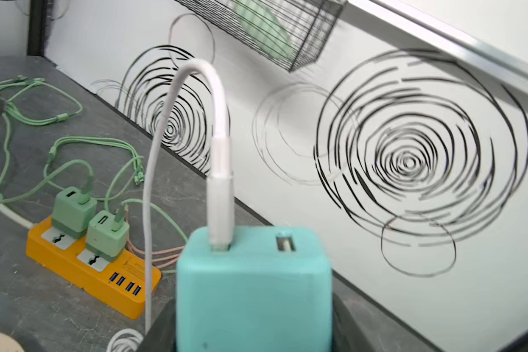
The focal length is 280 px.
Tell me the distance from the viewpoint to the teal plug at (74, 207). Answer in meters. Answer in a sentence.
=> From the lens, the teal plug at (74, 207) is about 0.333 meters away.
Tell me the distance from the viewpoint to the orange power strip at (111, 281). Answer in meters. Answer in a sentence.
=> From the lens, the orange power strip at (111, 281) is about 0.333 meters away.
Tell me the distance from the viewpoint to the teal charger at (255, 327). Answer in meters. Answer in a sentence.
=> From the lens, the teal charger at (255, 327) is about 0.069 meters away.
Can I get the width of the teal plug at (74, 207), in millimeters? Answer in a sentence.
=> The breadth of the teal plug at (74, 207) is about 46 millimeters.
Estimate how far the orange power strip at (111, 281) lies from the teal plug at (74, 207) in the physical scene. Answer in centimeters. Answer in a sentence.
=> The segment joining the teal plug at (74, 207) and the orange power strip at (111, 281) has a length of 9.2 centimeters.
